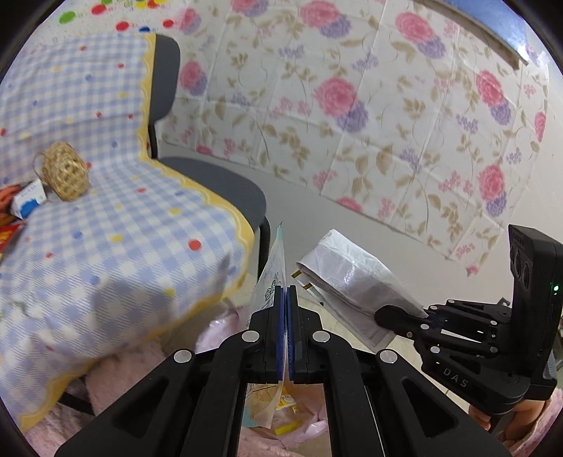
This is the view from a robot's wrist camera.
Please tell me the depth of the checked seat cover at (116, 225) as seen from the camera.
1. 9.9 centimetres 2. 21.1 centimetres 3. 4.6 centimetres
2

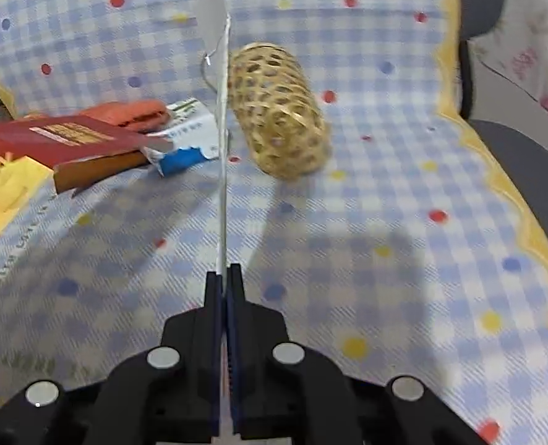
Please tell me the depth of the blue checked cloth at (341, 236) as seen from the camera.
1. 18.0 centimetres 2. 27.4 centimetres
2

